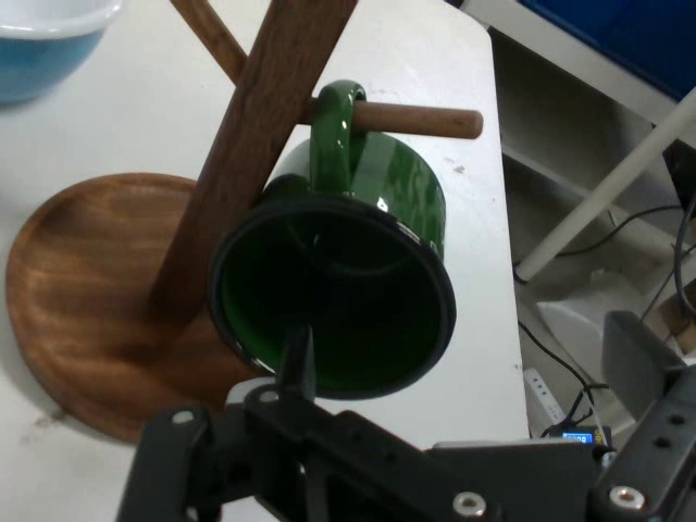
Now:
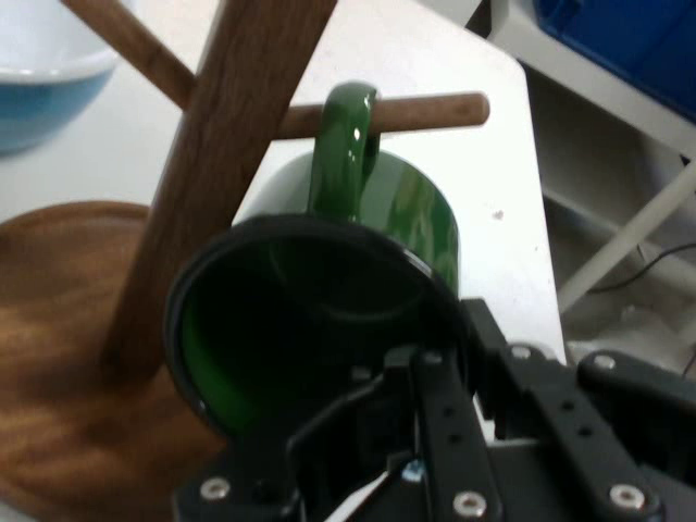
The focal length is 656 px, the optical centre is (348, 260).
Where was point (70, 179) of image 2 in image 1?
[65, 130]
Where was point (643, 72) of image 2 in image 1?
[609, 39]
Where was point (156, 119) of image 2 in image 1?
[140, 77]
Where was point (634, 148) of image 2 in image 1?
[605, 115]
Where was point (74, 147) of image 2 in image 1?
[67, 101]
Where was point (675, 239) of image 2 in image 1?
[641, 203]
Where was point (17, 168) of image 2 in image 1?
[18, 119]
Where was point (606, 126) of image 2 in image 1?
[578, 94]
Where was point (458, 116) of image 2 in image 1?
moved
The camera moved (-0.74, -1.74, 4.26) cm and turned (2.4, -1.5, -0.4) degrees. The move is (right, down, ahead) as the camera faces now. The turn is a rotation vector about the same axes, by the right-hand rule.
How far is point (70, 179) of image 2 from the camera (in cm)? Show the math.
In image 1: (65, 130)
Lens distortion: small
Corrected for the turn = (65, 130) rotated by (-2.4, 1.5, 0.4) degrees = (88, 158)
Disparity in y = 158 − 179 = -21 px
Pixels from centre = 158 − 260 = -102 px
Depth = (focal length × move down − pixels from centre × move ahead) / disparity = (656 × (-1.74) − (-102) × 4.26) / (-21) = (-1141.44 − (-434.52)) / (-21) = -706.92 / (-21) = 33.7 cm
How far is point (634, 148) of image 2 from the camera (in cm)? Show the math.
In image 1: (605, 115)
Lens distortion: small
Corrected for the turn = (605, 115) rotated by (-2.4, 1.5, 0.4) degrees = (624, 144)
Disparity in x = 624 − 634 = -10 px
Pixels from centre = 624 − 348 = 276 px
Depth = (focal length × move right − pixels from centre × move ahead) / disparity = (656 × (-0.74) − 276 × 4.26) / (-10) = (-485.44 − 1175.76) / (-10) = -1661.2 / (-10) = 166.1 cm
